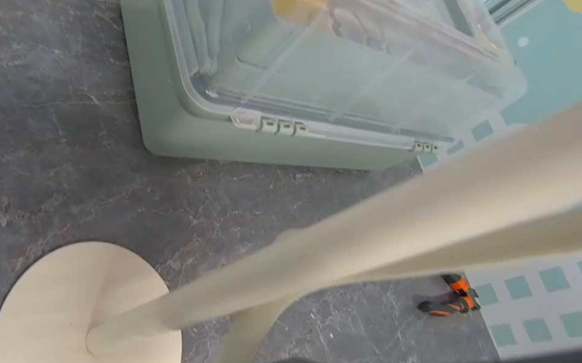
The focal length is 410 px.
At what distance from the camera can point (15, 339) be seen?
24.1cm

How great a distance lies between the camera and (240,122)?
321 mm

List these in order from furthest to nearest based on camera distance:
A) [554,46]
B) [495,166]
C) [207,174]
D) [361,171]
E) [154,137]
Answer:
[554,46] → [361,171] → [207,174] → [154,137] → [495,166]

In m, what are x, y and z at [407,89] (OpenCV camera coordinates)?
(0.104, -0.082, 0.413)

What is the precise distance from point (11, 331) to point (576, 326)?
74.5 cm

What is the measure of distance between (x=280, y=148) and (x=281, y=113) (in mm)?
82

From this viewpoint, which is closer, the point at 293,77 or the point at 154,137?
the point at 293,77

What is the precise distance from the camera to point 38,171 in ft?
0.969

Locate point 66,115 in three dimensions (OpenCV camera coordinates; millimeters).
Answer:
(-200, -55, 331)

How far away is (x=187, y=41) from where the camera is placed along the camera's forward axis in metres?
0.300

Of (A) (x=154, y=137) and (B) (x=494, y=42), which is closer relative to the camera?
(A) (x=154, y=137)

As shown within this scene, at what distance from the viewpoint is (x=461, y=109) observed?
504mm

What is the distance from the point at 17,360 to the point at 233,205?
0.792ft

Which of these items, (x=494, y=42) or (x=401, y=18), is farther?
(x=494, y=42)

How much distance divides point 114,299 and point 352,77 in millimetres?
255

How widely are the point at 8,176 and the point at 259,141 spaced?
21.8cm

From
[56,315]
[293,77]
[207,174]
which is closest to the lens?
[56,315]

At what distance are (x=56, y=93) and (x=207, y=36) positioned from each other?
0.152 m

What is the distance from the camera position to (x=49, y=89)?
327 millimetres

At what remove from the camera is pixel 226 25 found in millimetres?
292

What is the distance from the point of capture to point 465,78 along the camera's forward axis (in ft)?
1.460

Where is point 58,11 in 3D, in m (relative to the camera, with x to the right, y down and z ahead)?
(-0.231, -0.160, 0.365)

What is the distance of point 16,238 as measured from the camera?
0.874 feet
